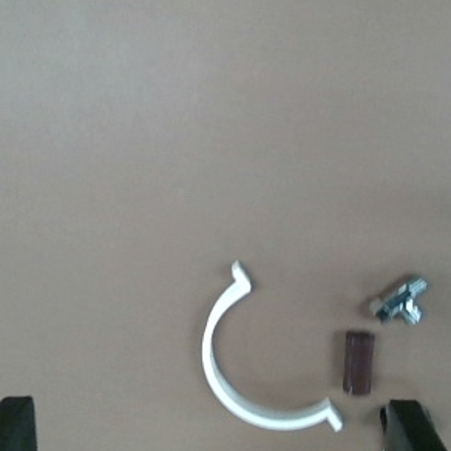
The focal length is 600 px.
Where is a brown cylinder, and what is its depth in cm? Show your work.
Location: (359, 343)
Edges: (357, 394), (359, 331)
Size in pixels = sqrt((359 - 357)^2 + (394 - 331)^2) = 63 px
Physical size: about 6.4 cm
Distance from the camera = focal length * physical size / size in pixels = 600 * 6.4 / 63 = 61.0 cm
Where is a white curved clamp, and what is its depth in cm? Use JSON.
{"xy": [252, 413], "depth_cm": 61.8}
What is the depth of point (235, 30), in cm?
58.5
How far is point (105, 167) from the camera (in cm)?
60.9
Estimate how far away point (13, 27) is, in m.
0.594
